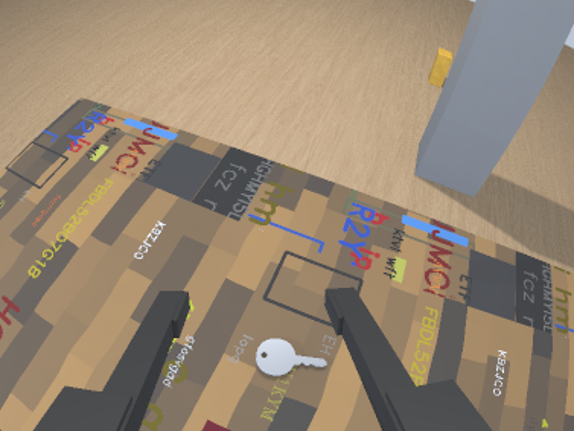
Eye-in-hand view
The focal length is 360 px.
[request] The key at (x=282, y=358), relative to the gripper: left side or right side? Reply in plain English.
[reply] In this image, the key at (x=282, y=358) sits on the gripper's right.
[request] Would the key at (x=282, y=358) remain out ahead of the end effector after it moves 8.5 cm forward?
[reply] No.
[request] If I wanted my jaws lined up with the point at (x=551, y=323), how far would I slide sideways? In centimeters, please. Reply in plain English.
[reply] In the left-right direction, the point at (x=551, y=323) is displaced from the claw by 25.4 cm right.
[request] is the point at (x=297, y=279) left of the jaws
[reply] No.
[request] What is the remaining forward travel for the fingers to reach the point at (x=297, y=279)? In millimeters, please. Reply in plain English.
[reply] To be level with the point at (x=297, y=279), the gripper must still advance 91 mm.
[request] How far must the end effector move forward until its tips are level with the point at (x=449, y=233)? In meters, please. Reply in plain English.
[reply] Along where the gripper points, the separation between its tips and the point at (x=449, y=233) is 0.123 m.
